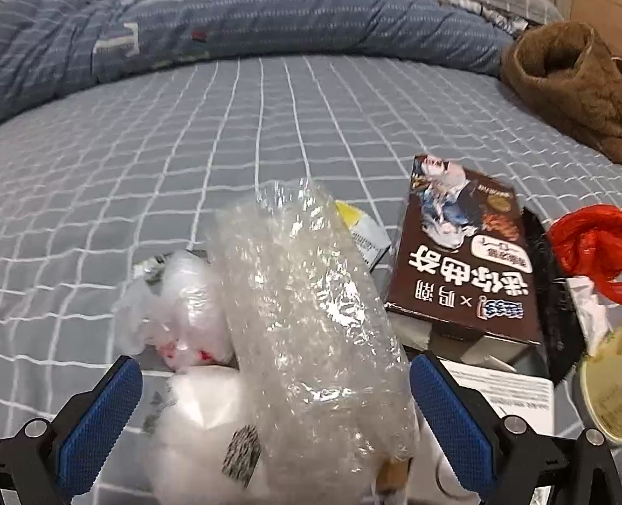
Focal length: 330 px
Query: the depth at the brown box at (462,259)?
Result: 0.177 m
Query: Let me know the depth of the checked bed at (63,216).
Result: 0.267 m
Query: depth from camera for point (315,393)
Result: 0.110 m
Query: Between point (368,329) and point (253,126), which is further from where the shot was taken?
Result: point (253,126)
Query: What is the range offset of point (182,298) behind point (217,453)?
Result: 0.040 m
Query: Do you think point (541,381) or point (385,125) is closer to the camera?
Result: point (541,381)
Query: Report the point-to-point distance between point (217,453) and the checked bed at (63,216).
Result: 0.290 m
